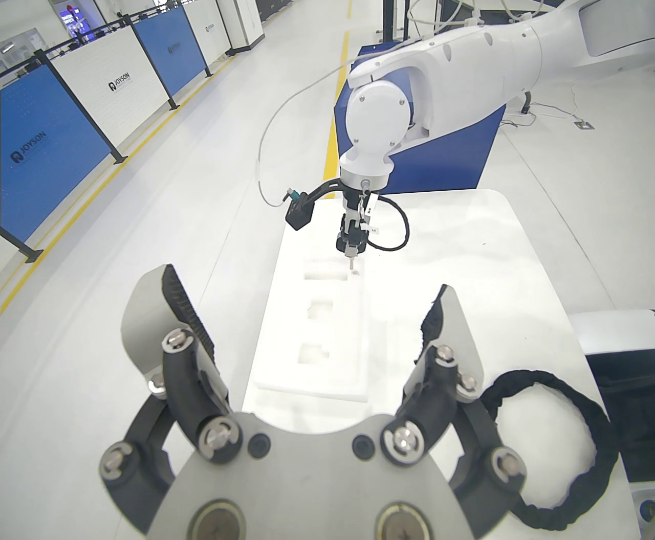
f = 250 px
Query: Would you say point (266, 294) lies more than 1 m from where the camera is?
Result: yes
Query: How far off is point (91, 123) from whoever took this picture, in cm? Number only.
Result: 250.2
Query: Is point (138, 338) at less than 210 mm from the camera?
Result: yes
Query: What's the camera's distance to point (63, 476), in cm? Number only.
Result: 92.3
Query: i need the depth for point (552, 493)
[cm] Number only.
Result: 29.0
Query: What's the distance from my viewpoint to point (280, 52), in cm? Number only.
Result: 440.7
